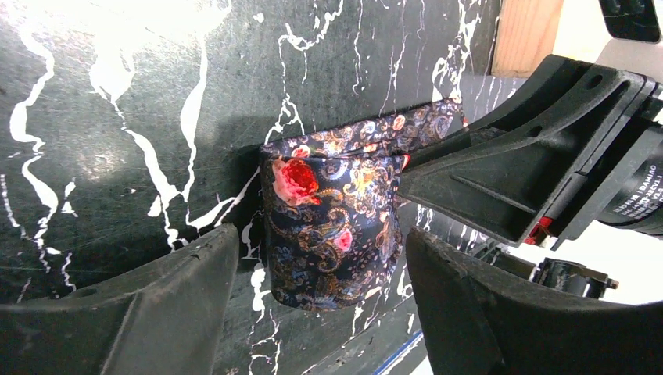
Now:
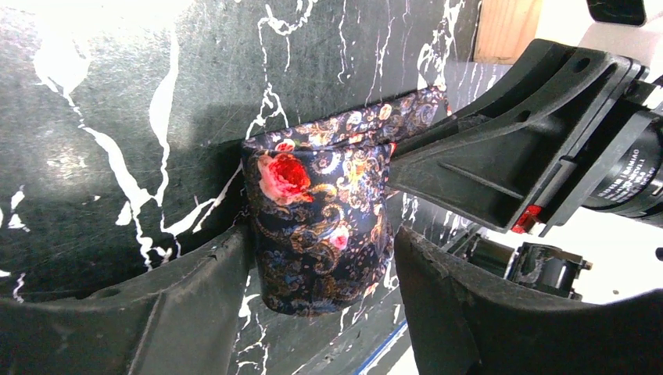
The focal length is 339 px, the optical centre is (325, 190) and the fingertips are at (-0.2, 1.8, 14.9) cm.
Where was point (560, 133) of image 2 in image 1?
[573, 148]
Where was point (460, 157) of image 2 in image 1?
[472, 170]
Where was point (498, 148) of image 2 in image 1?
[510, 162]
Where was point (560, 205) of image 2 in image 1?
[572, 219]
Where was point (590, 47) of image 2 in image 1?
[605, 63]
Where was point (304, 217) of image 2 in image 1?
[311, 218]
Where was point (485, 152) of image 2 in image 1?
[498, 166]
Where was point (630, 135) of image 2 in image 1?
[643, 151]
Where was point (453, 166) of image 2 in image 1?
[465, 179]
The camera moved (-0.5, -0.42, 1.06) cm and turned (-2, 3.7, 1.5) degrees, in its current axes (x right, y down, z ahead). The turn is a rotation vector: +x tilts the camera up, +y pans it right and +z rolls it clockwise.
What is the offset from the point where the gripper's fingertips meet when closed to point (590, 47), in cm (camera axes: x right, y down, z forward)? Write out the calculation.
Match in image 1: (605, 63)
Lens distortion: small
Corrected for the turn = (605, 63) rotated by (2, -3.7, -1.5) degrees = (570, 49)
Shift in x = 570 - 590 = -20 px
Pixels from centre = 570 - 325 = 245 px
Depth = (focal length * move right - pixels from centre * move ahead) / shift = (339 * (-0.5) - 245 * 1.06) / (-20) = (-169.5 - 259.7) / (-20) = -429.2 / (-20) = 21.5 cm
Right of the camera ≈ 17.1 cm
Down from the camera ≈ -9.3 cm
From the fingertips = (right, down, depth) - fingertips = (17.1, -9.3, 21.5) - (-0.2, 1.8, 14.9) = (17.3, -11.1, 6.6) cm
Would the fingertips close on that exact spot? no
